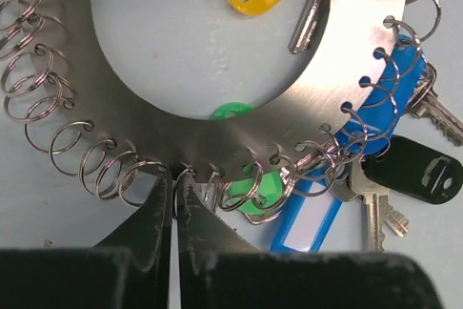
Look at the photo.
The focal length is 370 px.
1. To slide the green-tagged key at (271, 185) toward the black tag at (411, 169), which way should I push it, right or left, from the camera's view?
right
2. If the image were mirrored left-to-right, which side would the green-tagged key at (271, 185) be on relative to the blue tag at (377, 118), right or left?
right
3. After mirroring the image top-to-bottom, which would appear higher, the blue tag at (377, 118) or the black tag at (411, 169)?
the black tag
4. If the photo were rotated a quarter turn counterclockwise, would the black tag at (411, 169) end up nearer the top or bottom?
top
5. If this photo were flipped left to right, which half would the blue tag at (377, 118) appear in, left or right?
left
